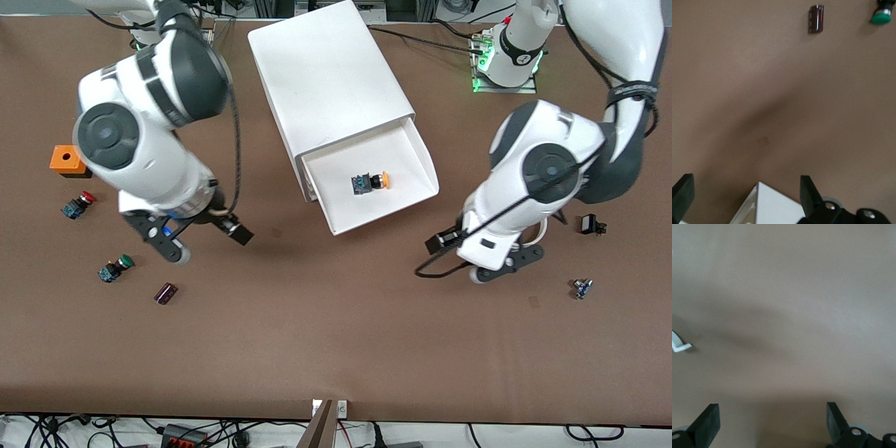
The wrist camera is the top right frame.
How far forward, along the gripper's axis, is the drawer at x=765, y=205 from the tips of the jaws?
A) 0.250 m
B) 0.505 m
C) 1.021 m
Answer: A)
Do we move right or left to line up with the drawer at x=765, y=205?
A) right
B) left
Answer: A)
